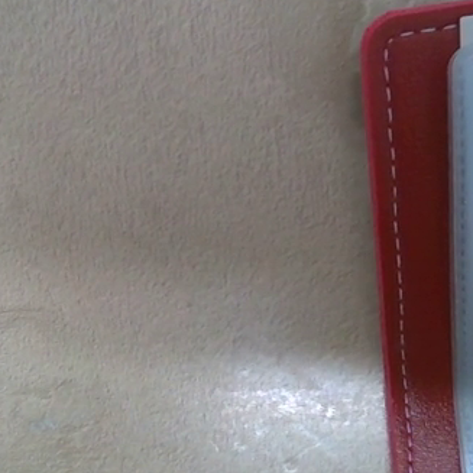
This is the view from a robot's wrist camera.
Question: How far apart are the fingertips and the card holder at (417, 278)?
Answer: 4.0 cm

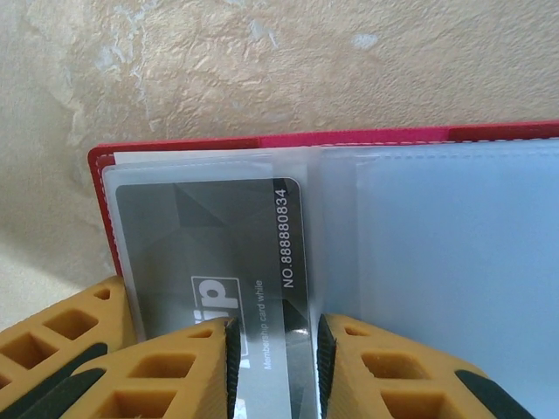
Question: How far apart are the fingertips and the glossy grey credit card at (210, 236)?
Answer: 3.2 cm

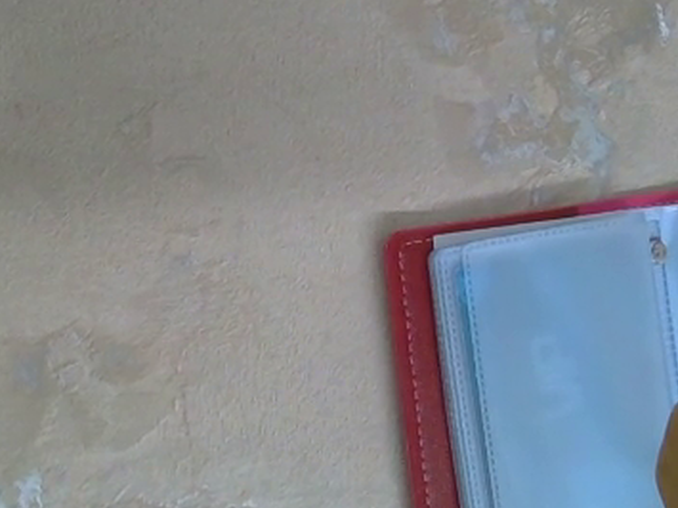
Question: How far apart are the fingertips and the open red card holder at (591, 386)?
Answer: 12.8 cm

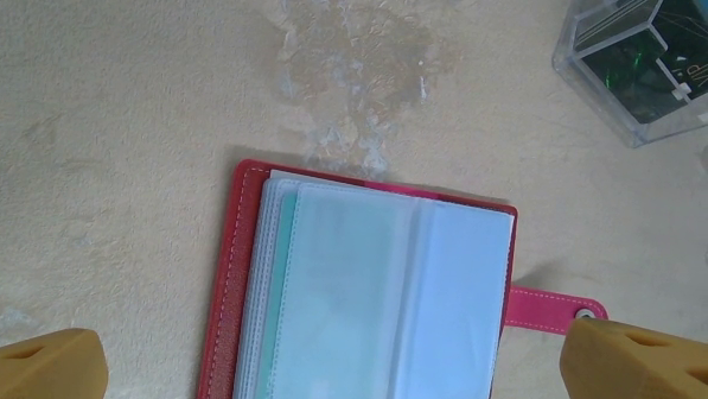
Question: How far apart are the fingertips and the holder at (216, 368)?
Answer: 8.7 cm

